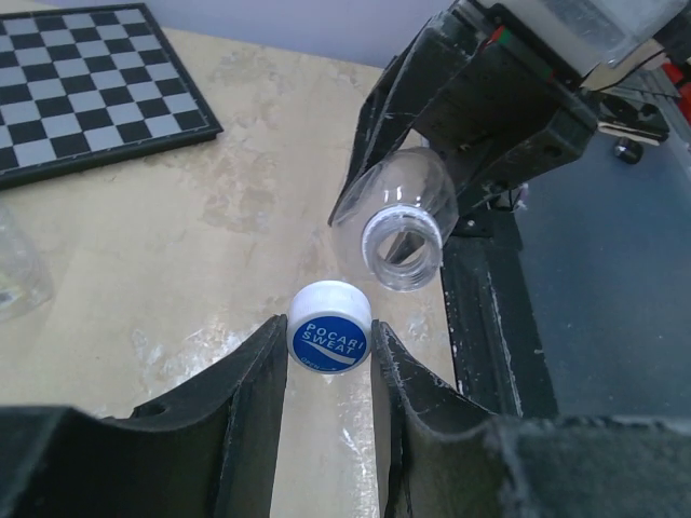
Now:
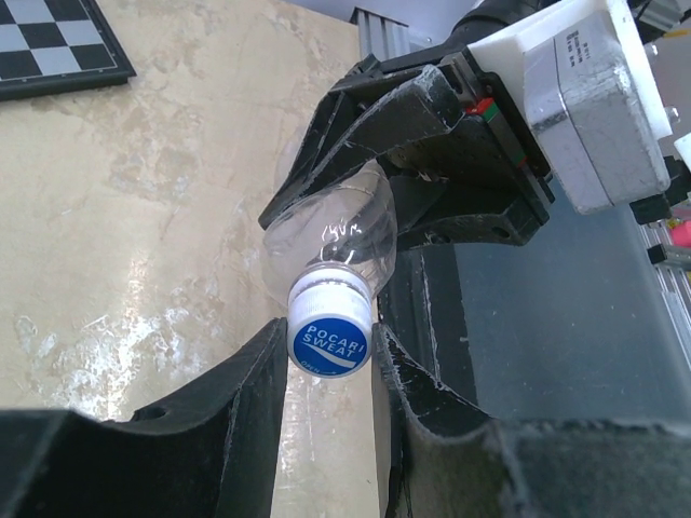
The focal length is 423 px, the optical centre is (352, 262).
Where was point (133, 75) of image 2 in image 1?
[221, 131]
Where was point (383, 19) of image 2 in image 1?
hidden
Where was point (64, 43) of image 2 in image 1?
[168, 112]
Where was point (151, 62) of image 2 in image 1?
[235, 120]
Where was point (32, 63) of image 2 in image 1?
[145, 129]
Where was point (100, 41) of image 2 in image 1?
[196, 107]
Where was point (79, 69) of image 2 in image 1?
[179, 130]
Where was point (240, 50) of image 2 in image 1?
[307, 104]
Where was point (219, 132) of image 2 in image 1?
[293, 172]
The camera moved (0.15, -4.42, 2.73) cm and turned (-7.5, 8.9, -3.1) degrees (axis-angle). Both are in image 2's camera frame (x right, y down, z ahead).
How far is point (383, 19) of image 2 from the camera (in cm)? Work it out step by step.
Same point in image 1: hidden, so can't triangulate
Depth by eye ≈ 71.3 cm
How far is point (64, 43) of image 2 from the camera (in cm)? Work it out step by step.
Same point in image 1: (168, 112)
Lens distortion: small
Without the rotation = (168, 112) rotated by (7.5, -8.9, 3.1) degrees = (80, 16)
Shift in y = 16 − 43 = -27 px
Pixels from centre = 16 − 262 = -246 px
Depth = (focal length × move down − pixels from centre × move ahead) ÷ shift = (423 × (-4.42) − (-246) × 2.73) ÷ (-27) = (-1869.66 − (-671.58)) ÷ (-27) = -1198.08 ÷ (-27) = 44.4 cm
